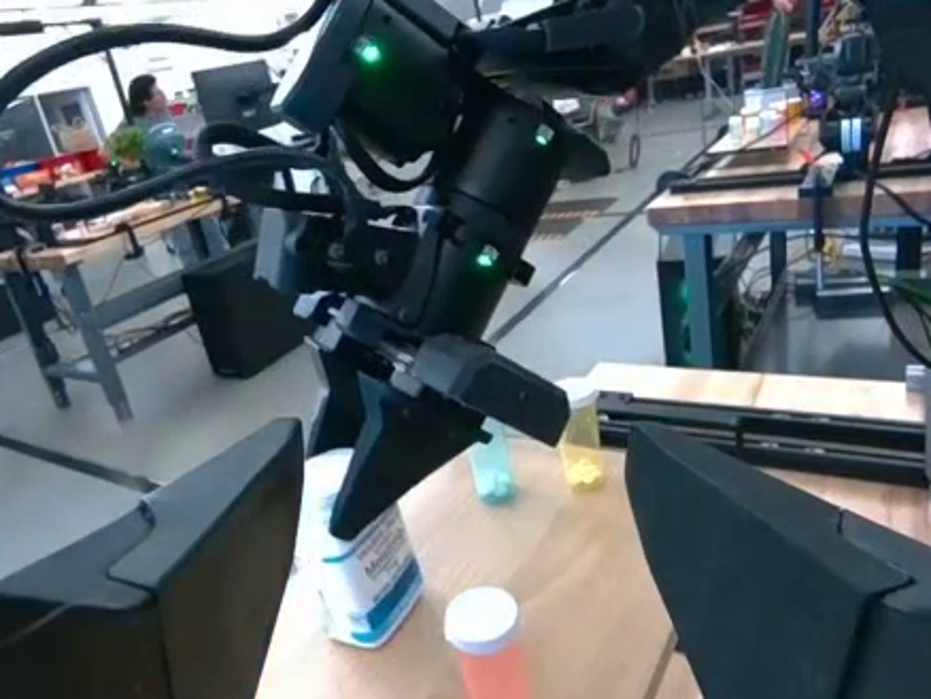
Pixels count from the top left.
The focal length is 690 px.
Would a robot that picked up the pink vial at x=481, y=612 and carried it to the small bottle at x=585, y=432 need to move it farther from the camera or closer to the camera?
farther
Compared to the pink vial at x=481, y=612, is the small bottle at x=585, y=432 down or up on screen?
up
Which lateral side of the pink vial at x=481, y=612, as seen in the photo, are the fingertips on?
left
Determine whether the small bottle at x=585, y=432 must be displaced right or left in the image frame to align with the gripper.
left
